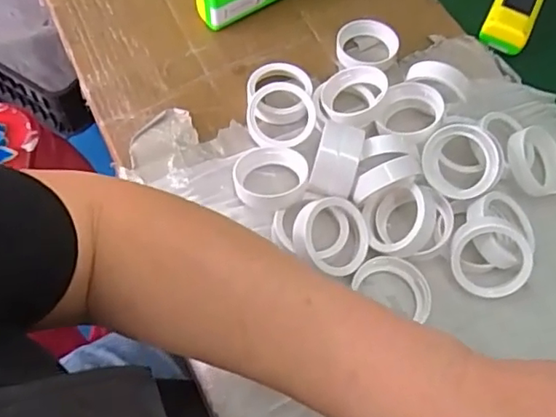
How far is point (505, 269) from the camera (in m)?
0.380
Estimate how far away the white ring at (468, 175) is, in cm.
41.7
